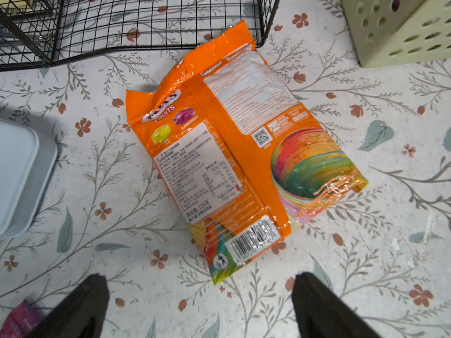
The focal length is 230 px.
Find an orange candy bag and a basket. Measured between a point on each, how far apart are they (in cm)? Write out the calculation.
Orange candy bag: at (248, 159), depth ≈ 16.7 cm
Basket: at (417, 18), depth ≈ 14.9 cm
Difference across the image ≈ 13.8 cm
Depth difference = 16.7 - 14.9 = 1.8 cm
Distance = √(difference across the image² + depth difference²) = √(13.8² + 1.8²) = 13.9 cm
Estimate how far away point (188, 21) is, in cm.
23.7
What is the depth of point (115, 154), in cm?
20.8
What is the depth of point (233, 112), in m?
0.177
